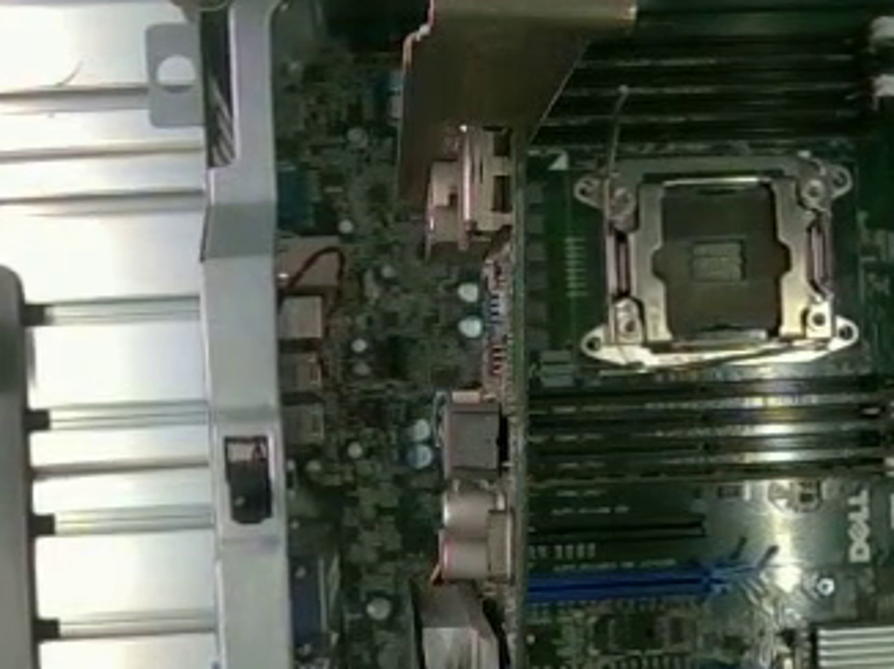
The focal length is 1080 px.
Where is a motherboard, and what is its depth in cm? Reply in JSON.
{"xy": [788, 330], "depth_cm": 39.3}
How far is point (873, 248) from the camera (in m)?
0.40
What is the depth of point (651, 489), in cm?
39.5
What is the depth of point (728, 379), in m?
0.39
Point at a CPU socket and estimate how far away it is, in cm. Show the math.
Pixel: (714, 242)
Opposite edges: (607, 265), (832, 256)
Size in pixels = sqrt((832 - 607)**2 + (265 - 256)**2) = 225 px
Real size ~ 8.3 cm
Distance = focal length * real size / size in pixels = 1080 * 8.3 / 225 = 39.8 cm
